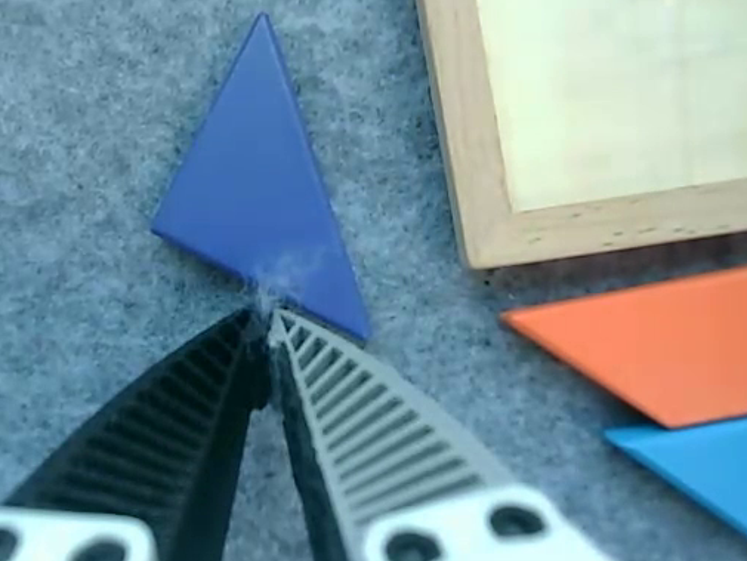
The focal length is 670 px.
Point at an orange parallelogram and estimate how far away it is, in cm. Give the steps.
Position in the image: (684, 348)
Edge pixels: (639, 287), (665, 426)
Size in pixels = √((665 − 639)² + (426 − 287)²) = 141 px
Actual size ≈ 2.3 cm
Distance = focal length × actual size / size in pixels = 670 × 2.3 / 141 = 10.9 cm
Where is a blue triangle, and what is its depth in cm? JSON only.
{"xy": [247, 206], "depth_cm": 12.2}
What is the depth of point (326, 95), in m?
0.131
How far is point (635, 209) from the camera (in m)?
0.120
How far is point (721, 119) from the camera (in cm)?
12.3
